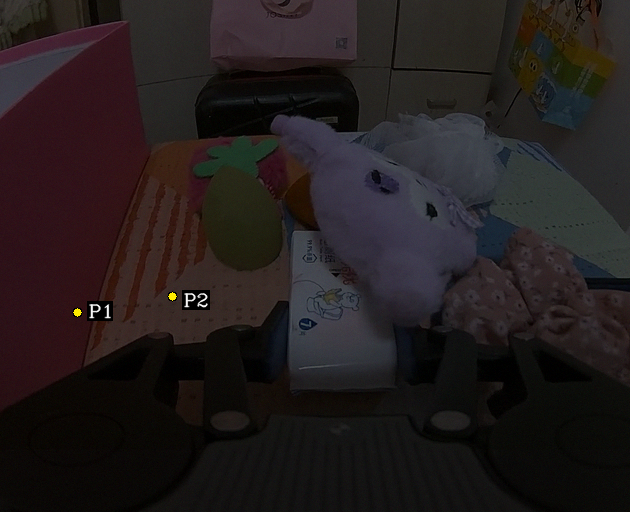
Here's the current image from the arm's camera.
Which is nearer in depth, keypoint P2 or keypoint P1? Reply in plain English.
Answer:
Keypoint P1 is nearer the lens.
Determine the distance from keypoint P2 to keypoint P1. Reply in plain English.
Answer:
Roughly 5.0cm in a straight line.
